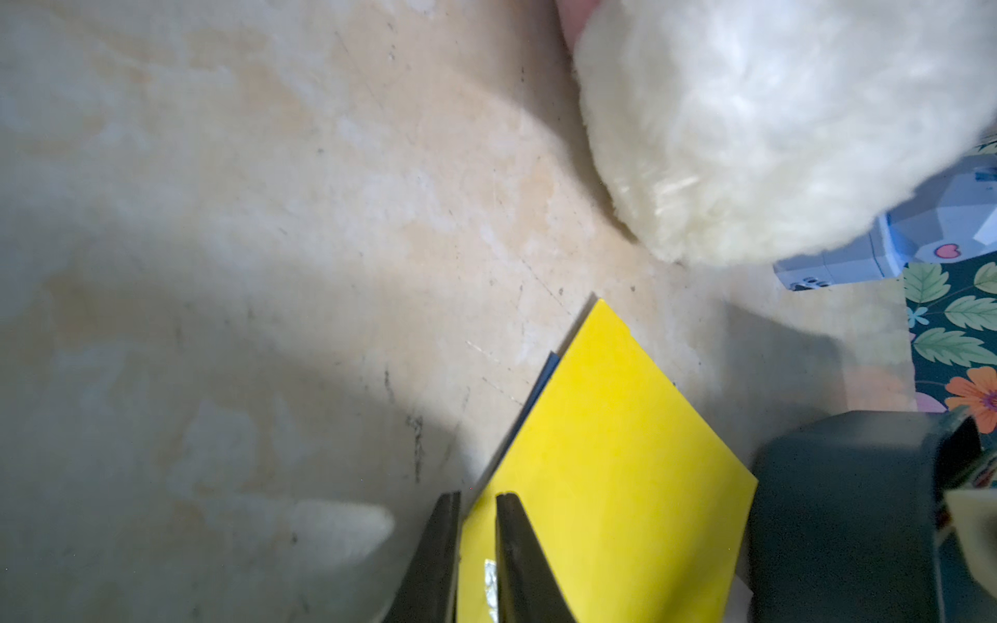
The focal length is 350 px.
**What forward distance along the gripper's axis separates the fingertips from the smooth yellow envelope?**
About 2.5 centimeters.

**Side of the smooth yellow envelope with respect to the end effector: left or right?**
Right.

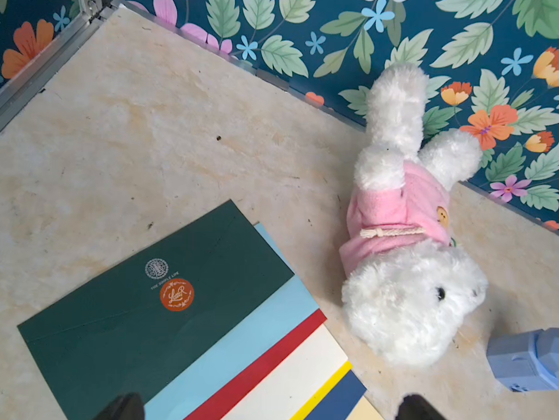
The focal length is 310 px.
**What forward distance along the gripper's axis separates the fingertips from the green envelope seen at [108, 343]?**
About 13.5 centimeters.

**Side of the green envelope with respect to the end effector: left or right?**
Left.

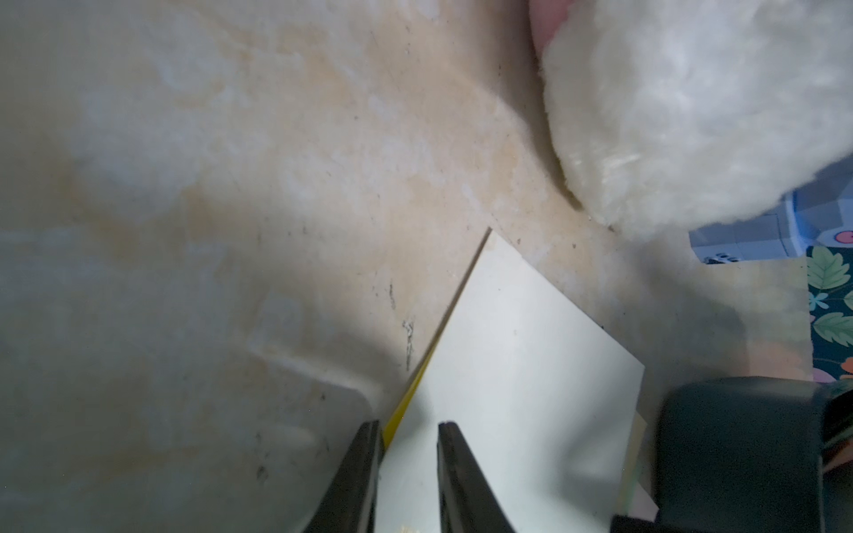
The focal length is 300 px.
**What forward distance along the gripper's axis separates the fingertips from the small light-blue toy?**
About 14.4 centimeters.

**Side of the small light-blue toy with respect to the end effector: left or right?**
Right.

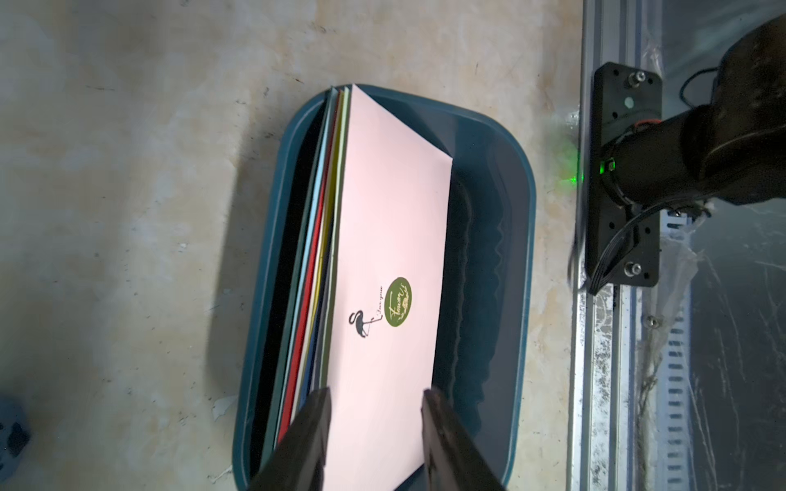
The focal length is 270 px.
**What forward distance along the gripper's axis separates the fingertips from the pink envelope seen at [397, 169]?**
About 10.9 centimeters.

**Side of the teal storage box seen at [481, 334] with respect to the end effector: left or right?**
Right.

